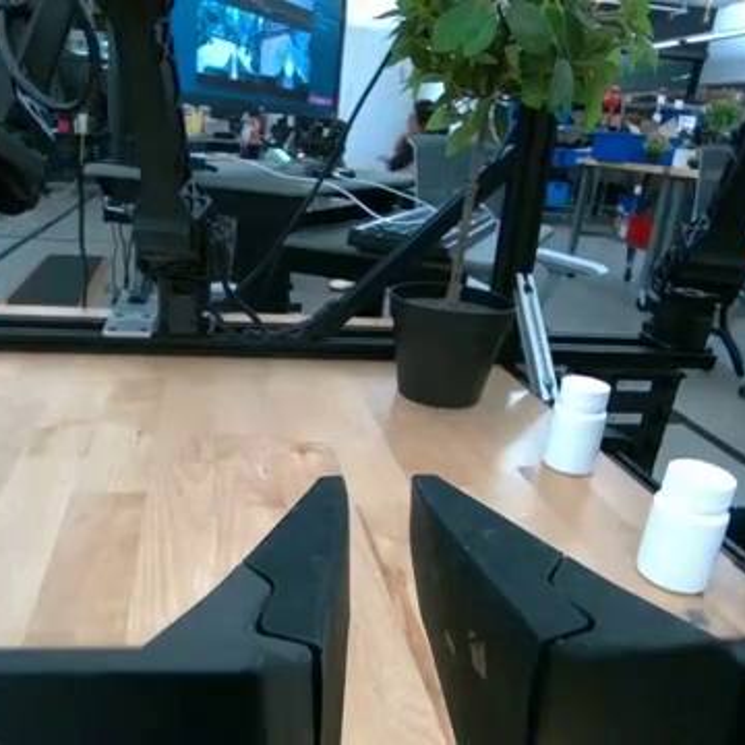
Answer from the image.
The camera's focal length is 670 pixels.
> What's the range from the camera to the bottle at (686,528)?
0.383 m
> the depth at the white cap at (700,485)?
0.377 m
